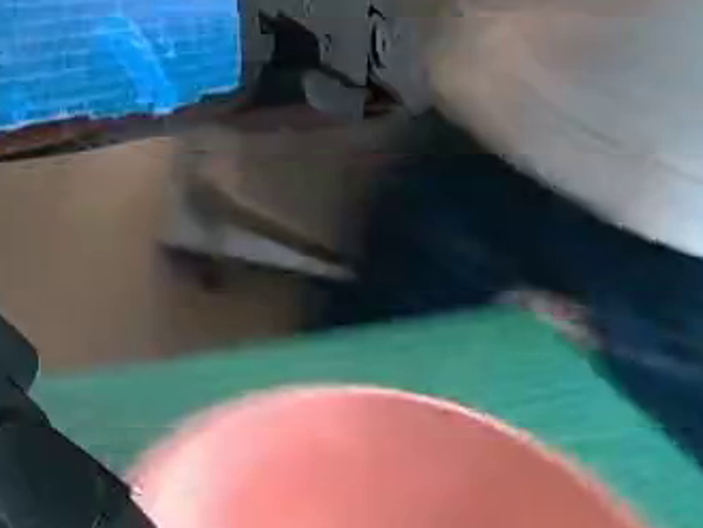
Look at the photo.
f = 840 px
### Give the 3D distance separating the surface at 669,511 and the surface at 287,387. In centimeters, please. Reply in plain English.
Measured in 3D, the distance from the surface at 669,511 to the surface at 287,387 is 20.6 centimeters.

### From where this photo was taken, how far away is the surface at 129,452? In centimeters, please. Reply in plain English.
The surface at 129,452 lies at roughly 39.4 centimeters from the camera.

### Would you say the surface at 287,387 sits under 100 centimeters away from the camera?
Yes.

